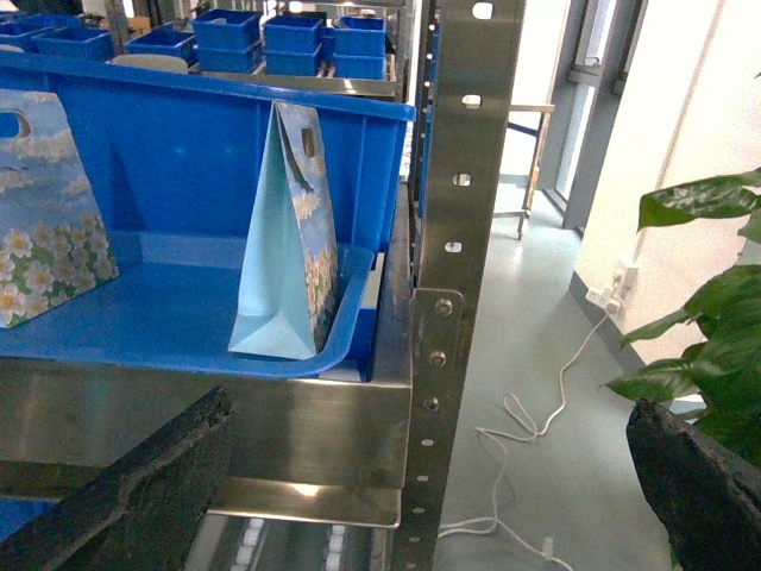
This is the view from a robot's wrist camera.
Quick sanity check: is the bag at x=287, y=238 closer than 31 centimetres to the end effector tips?
yes
